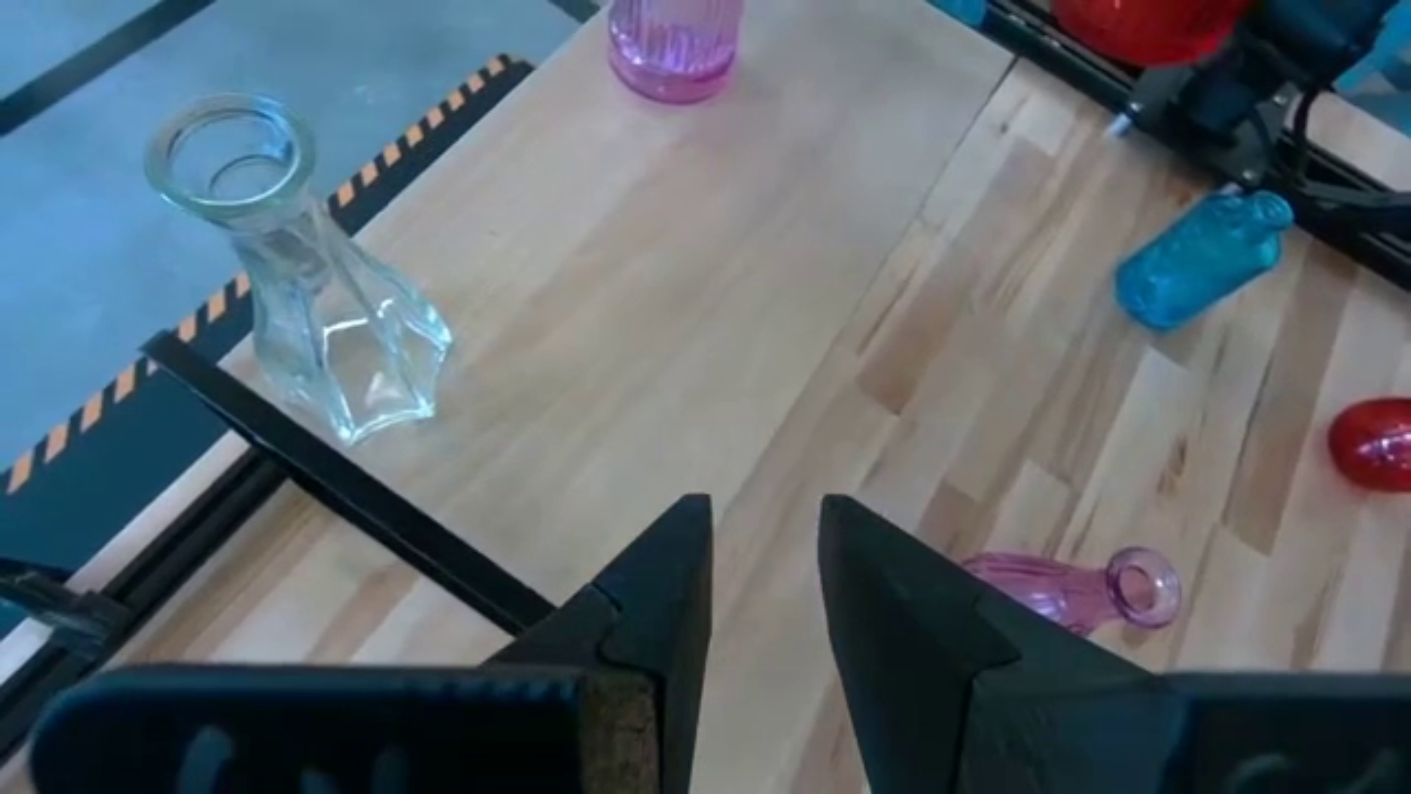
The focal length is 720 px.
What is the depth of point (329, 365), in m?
0.237
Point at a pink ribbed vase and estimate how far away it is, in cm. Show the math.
Pixel: (673, 34)
Edges: (609, 51), (735, 51)
Span in the image = 735 - 609 = 126 px
Actual span ≈ 6.2 cm
Distance from the camera = focal length * actual span / span in the image = 720 * 6.2 / 126 = 35.4 cm
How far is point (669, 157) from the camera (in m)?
0.345
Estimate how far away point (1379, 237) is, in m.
0.592
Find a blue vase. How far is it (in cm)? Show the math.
Pixel: (1218, 250)
Edges: (1182, 220), (1230, 294)
Span in the image = sqrt((1230 - 1182)^2 + (294 - 220)^2) = 88 px
Actual span ≈ 6.1 cm
Distance from the camera = focal length * actual span / span in the image = 720 * 6.1 / 88 = 49.9 cm
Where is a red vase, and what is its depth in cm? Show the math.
Pixel: (1370, 433)
Edges: (1369, 402), (1369, 488)
Span in the image = 488 - 402 = 86 px
Actual span ≈ 6.2 cm
Distance from the camera = focal length * actual span / span in the image = 720 * 6.2 / 86 = 51.9 cm
